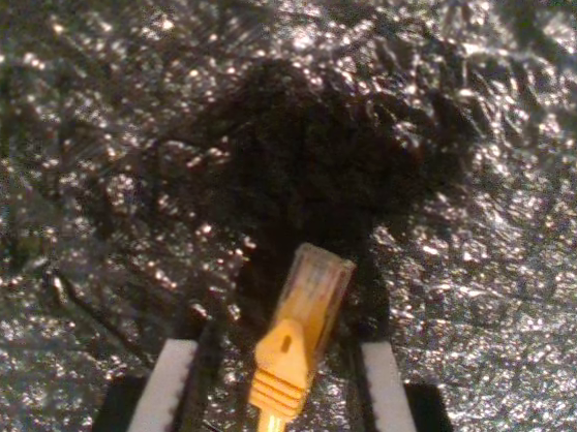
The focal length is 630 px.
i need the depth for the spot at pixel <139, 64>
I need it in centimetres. I'd say 11.5 cm.
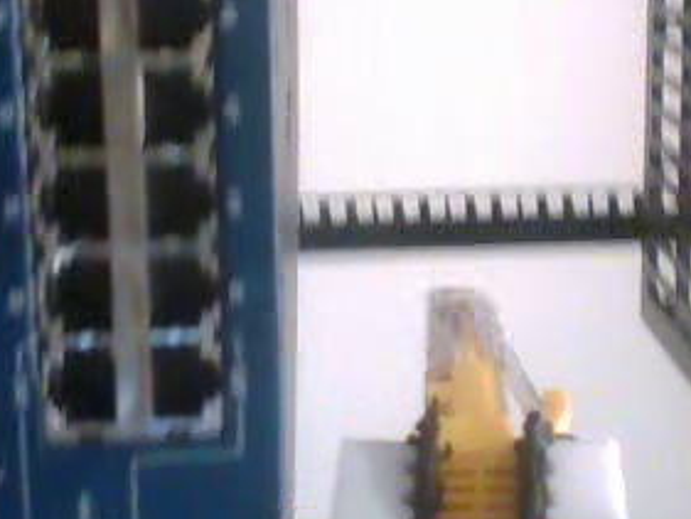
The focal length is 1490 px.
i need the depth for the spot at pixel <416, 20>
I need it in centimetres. I'd say 305.4 cm.
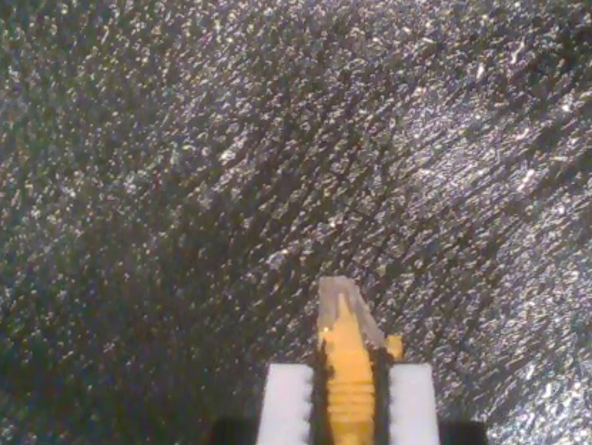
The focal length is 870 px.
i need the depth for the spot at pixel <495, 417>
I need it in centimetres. I'd say 32.5 cm.
